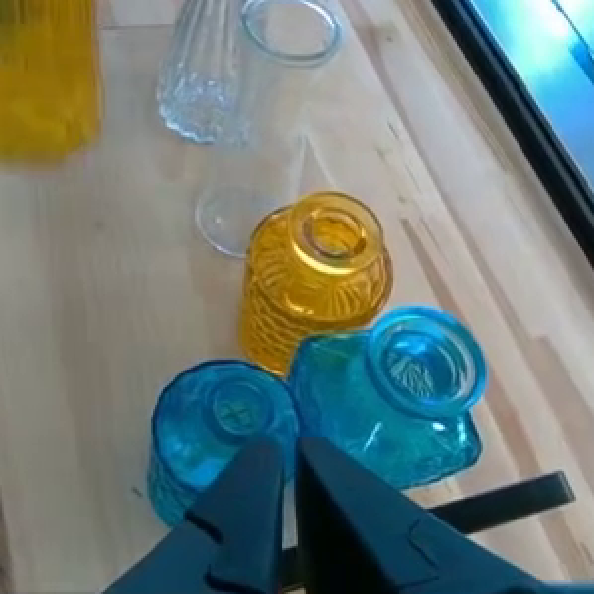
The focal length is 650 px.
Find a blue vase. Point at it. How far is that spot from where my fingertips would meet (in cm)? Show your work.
Where the fingertips would meet: at (294, 462), depth ≈ 10.9 cm
Blue vase: at (388, 380), depth ≈ 24.3 cm
Forward = object depth - fingertip depth = 24.3 - 10.9 = 13.4 cm
Right of the fingertips ≈ 4.8 cm
Down from the fingertips ≈ -0.8 cm
Straight-line distance = √(forward² + right² + down²) = √(13.4² + 4.8² + (-0.8)²) = 14.3 cm
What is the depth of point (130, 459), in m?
0.338
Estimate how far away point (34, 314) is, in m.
0.365
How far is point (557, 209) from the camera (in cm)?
52.4
